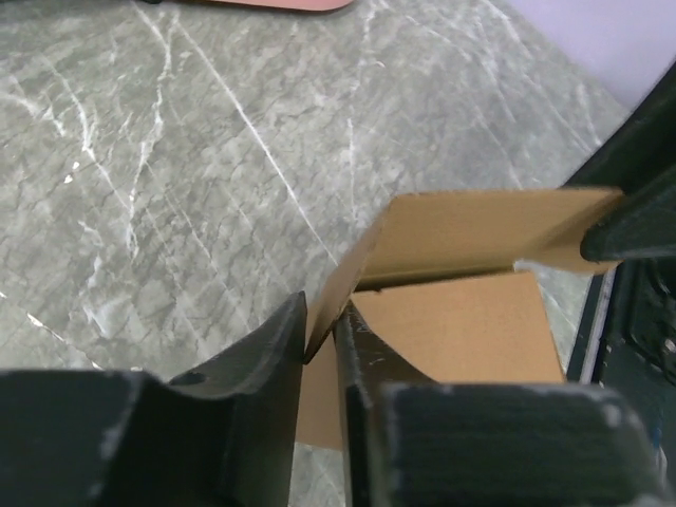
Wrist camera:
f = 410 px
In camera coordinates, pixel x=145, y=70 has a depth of 290 mm.
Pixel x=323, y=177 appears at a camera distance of 312 mm.
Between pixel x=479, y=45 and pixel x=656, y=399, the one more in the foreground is pixel x=656, y=399.
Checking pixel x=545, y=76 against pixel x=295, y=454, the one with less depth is pixel x=295, y=454.
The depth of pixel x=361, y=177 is 326 mm.
